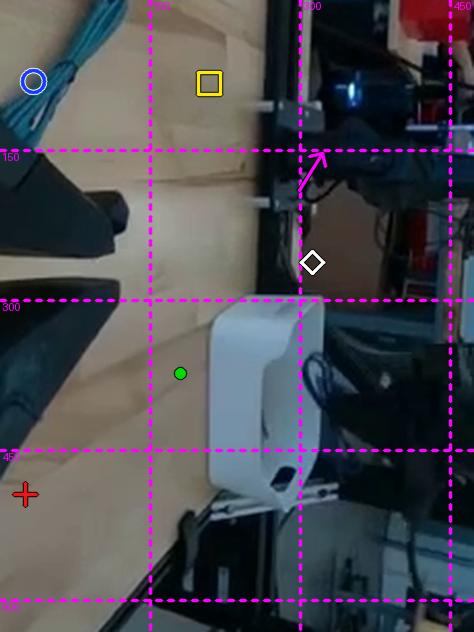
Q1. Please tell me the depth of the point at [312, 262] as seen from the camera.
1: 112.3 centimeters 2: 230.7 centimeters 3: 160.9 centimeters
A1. 2

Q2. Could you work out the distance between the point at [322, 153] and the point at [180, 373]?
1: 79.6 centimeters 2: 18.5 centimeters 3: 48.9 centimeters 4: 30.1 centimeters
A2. 4

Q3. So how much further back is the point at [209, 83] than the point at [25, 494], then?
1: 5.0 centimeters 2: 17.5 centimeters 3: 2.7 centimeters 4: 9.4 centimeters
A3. 2

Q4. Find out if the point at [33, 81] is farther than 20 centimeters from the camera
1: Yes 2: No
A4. 1

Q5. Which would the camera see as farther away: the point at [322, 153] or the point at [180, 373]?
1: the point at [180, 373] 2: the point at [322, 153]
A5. 2

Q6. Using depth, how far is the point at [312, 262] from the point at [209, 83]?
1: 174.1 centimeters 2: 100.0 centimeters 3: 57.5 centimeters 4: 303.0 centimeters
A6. 1

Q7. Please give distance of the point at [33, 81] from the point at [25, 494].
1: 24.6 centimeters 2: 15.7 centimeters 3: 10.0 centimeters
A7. 1

